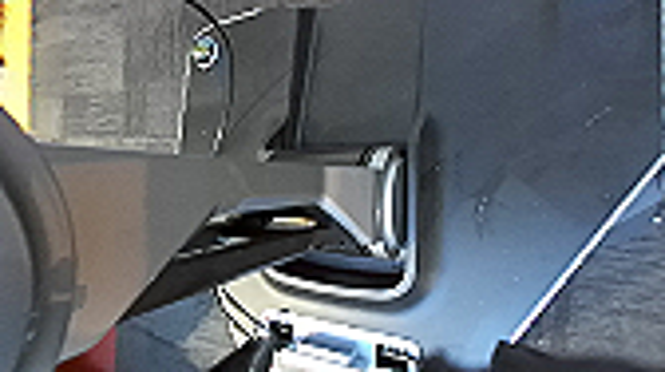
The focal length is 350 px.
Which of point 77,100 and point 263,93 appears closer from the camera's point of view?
point 263,93

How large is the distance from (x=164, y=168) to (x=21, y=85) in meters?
1.703

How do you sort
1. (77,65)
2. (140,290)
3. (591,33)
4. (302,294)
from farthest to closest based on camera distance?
(77,65), (302,294), (591,33), (140,290)

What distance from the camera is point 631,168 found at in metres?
0.330

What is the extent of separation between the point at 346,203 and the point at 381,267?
18.5cm

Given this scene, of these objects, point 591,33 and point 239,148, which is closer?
point 591,33

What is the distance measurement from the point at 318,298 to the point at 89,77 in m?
1.223

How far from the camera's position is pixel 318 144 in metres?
0.512

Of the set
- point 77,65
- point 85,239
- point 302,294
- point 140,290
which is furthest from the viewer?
point 77,65

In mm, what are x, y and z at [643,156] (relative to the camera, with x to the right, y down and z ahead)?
(306, -31, 327)

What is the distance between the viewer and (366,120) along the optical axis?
1.597ft

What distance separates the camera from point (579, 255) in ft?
1.116

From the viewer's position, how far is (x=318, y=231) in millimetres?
293

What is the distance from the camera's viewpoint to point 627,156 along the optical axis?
1.090 feet

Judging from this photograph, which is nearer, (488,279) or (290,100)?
(488,279)

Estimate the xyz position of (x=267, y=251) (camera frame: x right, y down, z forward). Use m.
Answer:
(-0.037, 0.042, 0.233)

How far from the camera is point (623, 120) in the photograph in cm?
33.6

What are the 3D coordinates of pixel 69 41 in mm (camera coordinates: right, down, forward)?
(-928, -540, 1257)

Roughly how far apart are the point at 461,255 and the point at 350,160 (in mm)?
165

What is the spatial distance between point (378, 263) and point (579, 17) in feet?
1.162

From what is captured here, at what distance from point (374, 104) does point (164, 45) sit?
2.690 feet

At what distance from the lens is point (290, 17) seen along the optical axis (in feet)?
1.757

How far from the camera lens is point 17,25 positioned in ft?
4.448
